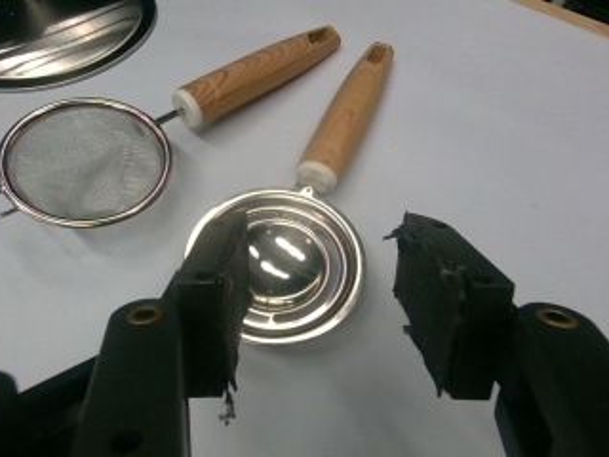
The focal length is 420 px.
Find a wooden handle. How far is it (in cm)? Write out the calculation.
Pixel: (259, 79)
Endpoints: (250, 56), (267, 90)
Apparent size = sqrt((267 - 250)^2 + (90 - 56)^2) = 38 px
Real size ≈ 2.0 cm
Depth = focal length * real size / apparent size = 420 * 2.0 / 38 = 22.1 cm
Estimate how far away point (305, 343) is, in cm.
16.3
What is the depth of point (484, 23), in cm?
28.7
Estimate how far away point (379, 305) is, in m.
0.173
